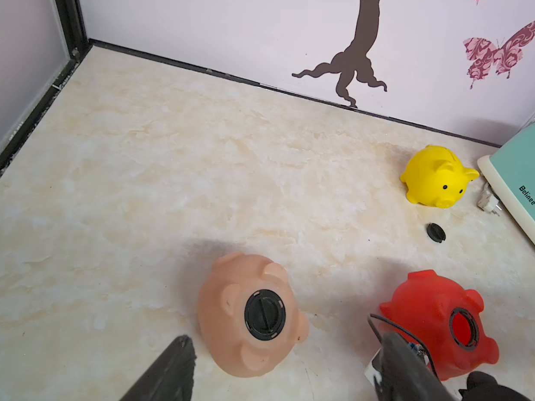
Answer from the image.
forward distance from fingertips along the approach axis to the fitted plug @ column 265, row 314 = 5.5in
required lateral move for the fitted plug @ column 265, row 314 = left
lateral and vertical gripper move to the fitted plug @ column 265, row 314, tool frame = left 0.7in, down 5.7in
